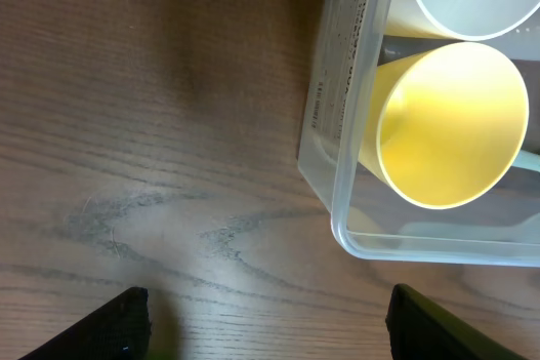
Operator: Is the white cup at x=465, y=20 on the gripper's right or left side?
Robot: right
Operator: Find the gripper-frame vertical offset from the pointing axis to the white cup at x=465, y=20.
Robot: 7.4 cm up
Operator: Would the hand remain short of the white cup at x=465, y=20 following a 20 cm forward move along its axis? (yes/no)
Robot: no
